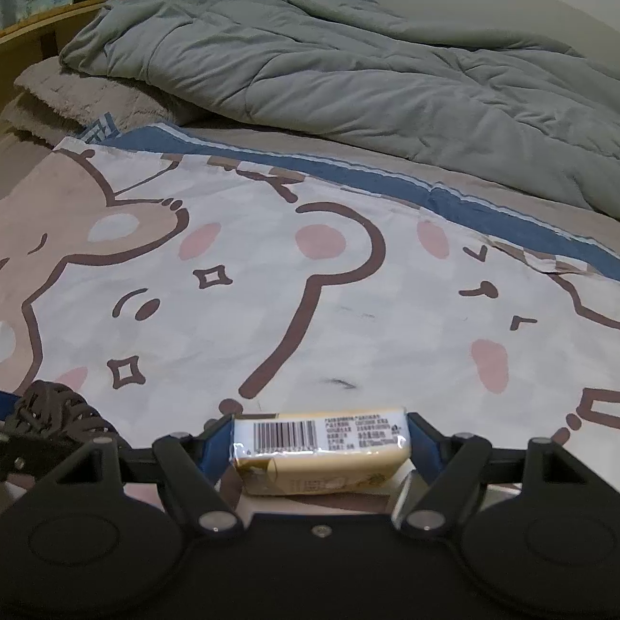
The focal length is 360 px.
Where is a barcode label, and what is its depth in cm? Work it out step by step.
Position in the image: (273, 438)
Endpoints: (254, 438), (316, 436)
Size in pixels = sqrt((316 - 254)**2 + (438 - 436)**2) = 62 px
Real size ~ 2.3 cm
Depth = focal length * real size / size in pixels = 360 * 2.3 / 62 = 13.4 cm
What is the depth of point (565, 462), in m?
0.067
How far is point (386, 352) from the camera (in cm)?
23.6
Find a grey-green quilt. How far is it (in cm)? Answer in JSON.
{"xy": [509, 108], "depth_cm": 40.8}
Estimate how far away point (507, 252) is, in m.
0.306
